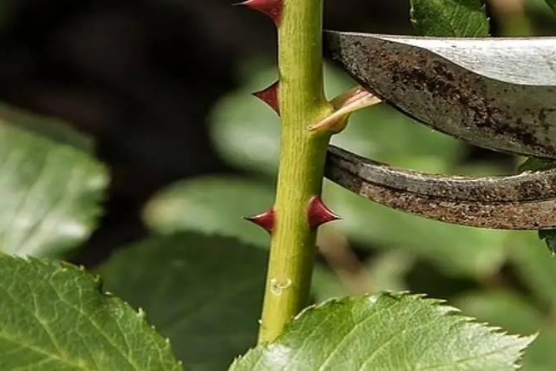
**Question:** How far off is the green leaf located at [386, 337] from whoever took this picture?
(A) 0.213 meters (B) 0.325 meters (C) 0.139 meters (D) 0.498 meters
**Answer:** (B) 0.325 meters

**Question:** So how long's the green leaf located at [386, 337]?
(A) 0.109 meters (B) 0.050 meters (C) 0.023 meters (D) 0.234 meters
**Answer:** (B) 0.050 meters

